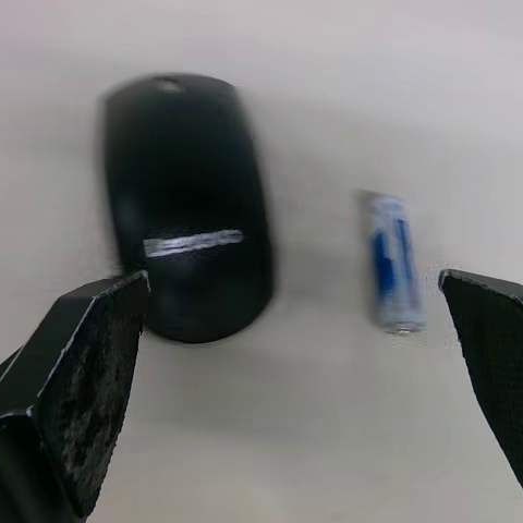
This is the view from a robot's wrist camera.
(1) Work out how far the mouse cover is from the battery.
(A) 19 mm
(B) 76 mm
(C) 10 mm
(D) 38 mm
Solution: (B) 76 mm
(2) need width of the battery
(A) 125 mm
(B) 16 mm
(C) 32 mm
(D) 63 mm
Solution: (B) 16 mm
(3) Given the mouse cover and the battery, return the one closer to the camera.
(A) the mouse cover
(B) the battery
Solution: (A) the mouse cover
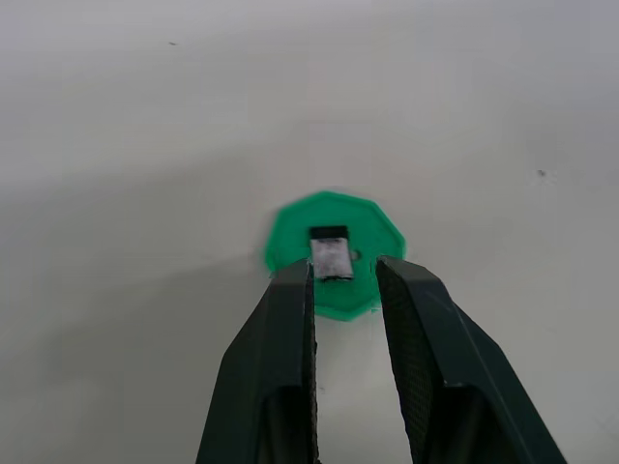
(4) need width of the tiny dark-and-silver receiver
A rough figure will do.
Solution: 13 mm
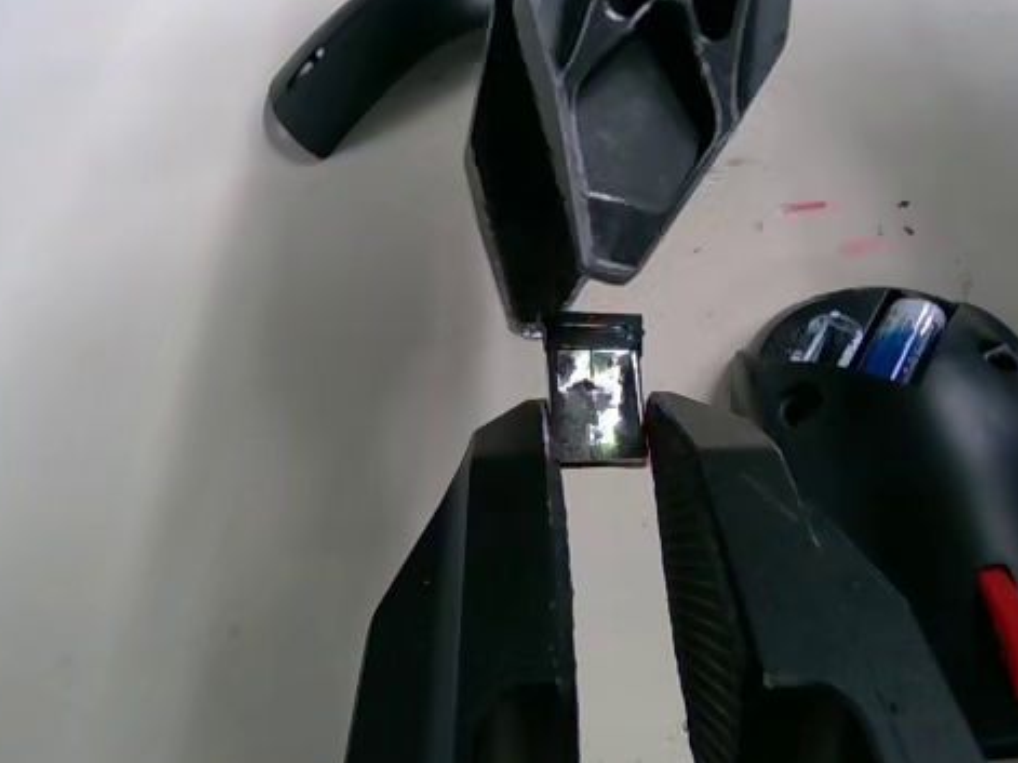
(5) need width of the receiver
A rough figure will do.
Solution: 11 mm
